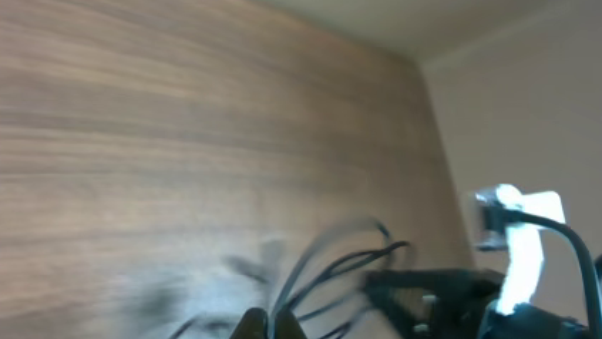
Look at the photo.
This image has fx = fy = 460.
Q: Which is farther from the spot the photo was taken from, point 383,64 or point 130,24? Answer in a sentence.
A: My answer is point 383,64.
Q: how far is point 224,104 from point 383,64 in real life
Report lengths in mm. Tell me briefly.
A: ~453 mm
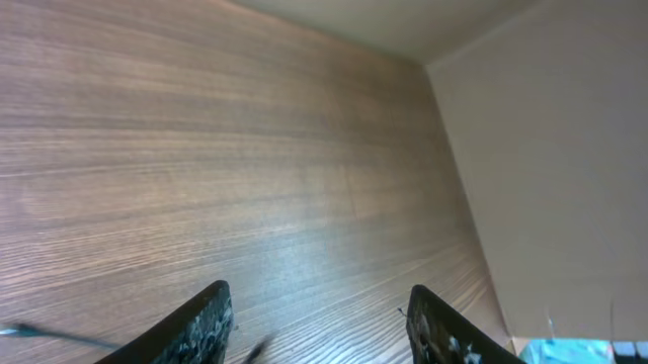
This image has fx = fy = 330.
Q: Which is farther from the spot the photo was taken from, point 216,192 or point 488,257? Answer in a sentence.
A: My answer is point 488,257.
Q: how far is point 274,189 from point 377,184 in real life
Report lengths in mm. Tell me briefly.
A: ~247 mm
